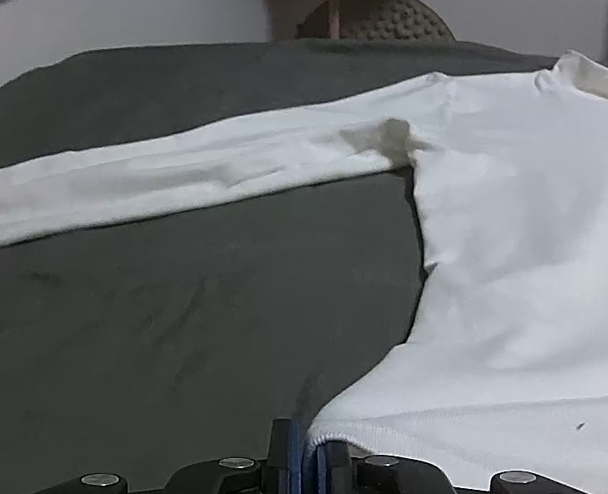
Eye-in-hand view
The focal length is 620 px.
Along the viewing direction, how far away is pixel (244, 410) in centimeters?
22.3
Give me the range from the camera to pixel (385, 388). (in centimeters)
22.6
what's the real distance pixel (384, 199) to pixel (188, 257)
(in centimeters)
12.1
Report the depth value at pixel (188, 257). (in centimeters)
31.5
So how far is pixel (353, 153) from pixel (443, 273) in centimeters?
14.7
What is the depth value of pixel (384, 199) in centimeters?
36.3
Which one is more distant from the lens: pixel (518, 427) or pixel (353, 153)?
pixel (353, 153)
